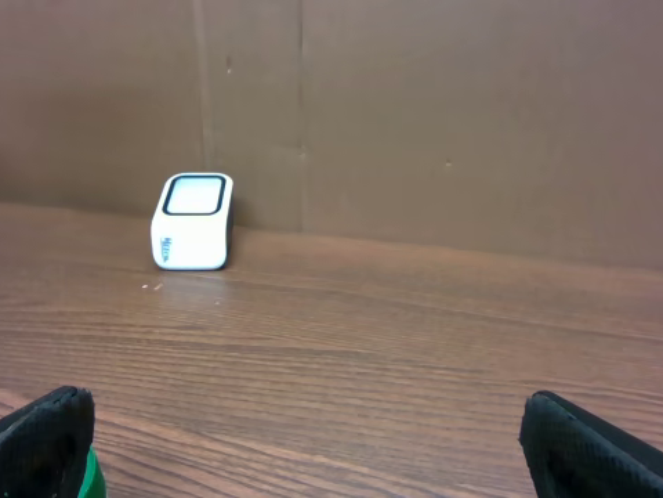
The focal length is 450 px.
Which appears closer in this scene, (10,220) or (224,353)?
(224,353)

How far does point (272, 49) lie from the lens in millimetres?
561

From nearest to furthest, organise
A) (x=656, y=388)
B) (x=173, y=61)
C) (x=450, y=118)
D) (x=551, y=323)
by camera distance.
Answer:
(x=656, y=388)
(x=551, y=323)
(x=450, y=118)
(x=173, y=61)

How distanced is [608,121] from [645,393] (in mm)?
304

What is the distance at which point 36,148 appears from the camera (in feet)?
2.320

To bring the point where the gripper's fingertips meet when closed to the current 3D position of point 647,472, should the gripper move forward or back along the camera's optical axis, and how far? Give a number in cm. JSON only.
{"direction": "back", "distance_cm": 3.1}

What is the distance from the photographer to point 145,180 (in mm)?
684

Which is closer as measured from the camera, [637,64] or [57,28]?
[637,64]

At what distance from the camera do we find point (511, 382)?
0.383 metres

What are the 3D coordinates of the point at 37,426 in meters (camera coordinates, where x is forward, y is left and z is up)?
(0.075, 0.051, -0.031)

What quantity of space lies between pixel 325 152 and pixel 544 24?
0.945ft

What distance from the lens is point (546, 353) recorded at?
421 millimetres

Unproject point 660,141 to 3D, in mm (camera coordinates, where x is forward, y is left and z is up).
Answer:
(516, -369, 120)

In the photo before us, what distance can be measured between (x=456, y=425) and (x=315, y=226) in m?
0.374

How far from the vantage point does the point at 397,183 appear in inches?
23.65

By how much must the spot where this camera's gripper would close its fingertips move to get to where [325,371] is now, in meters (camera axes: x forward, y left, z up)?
(0.292, 0.001, -0.071)

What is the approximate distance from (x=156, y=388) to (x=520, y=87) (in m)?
0.495

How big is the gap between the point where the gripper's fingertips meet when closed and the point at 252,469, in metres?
0.234

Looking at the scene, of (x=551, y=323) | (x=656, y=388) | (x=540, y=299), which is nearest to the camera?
(x=656, y=388)

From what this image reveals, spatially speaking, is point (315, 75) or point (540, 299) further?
point (315, 75)

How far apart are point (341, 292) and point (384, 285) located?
0.179 ft

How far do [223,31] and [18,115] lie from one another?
390 mm

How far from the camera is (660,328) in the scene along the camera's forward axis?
0.463m

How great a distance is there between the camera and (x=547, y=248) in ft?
1.951

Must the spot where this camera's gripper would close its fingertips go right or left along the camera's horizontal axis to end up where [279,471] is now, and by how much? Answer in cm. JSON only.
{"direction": "left", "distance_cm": 3.0}

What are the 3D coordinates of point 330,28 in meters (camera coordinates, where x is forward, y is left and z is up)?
(0.537, 0.001, 0.265)

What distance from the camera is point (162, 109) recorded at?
0.629m
